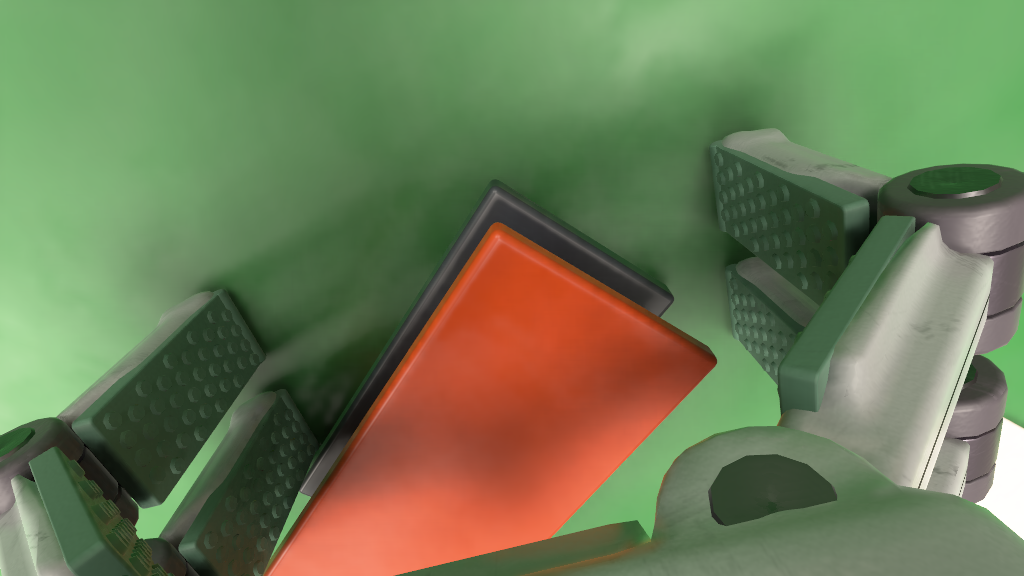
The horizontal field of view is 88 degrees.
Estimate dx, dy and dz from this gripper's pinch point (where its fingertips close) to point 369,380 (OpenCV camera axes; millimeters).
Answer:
(-29, 16, -1)

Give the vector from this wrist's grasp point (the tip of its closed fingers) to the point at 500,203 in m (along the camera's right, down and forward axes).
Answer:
(0.003, -0.023, -0.020)

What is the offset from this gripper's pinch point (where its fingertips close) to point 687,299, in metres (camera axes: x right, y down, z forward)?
(0.048, -0.003, 0.001)

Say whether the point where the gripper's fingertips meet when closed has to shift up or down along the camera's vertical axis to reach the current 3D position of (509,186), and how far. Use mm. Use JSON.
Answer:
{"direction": "up", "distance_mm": 28}

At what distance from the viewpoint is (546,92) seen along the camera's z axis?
10.8cm

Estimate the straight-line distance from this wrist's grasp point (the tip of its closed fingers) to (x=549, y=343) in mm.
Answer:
37

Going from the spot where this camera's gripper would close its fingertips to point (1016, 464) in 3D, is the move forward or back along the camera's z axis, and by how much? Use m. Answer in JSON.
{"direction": "forward", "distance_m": 0.028}

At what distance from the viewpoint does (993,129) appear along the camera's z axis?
0.115m

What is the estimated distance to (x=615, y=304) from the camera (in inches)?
3.62

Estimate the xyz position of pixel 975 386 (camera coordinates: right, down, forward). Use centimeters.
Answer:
(6.6, 1.4, 7.6)

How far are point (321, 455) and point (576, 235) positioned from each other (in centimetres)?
8.7

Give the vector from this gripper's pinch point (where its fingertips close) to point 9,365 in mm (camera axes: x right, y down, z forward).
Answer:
(-119, 13, 2)

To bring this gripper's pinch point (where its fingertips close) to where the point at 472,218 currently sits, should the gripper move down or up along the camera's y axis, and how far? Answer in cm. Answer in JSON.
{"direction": "up", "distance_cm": 2.0}

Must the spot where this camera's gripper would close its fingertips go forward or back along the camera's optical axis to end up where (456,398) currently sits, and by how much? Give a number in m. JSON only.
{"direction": "back", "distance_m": 0.030}

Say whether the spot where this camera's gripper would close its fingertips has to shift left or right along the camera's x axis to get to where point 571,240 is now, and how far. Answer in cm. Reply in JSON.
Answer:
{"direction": "right", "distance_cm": 1.8}

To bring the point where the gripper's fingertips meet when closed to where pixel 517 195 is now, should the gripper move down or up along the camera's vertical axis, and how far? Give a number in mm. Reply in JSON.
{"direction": "up", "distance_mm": 25}

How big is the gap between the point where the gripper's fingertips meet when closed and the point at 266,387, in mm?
62

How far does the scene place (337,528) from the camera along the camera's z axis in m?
0.113
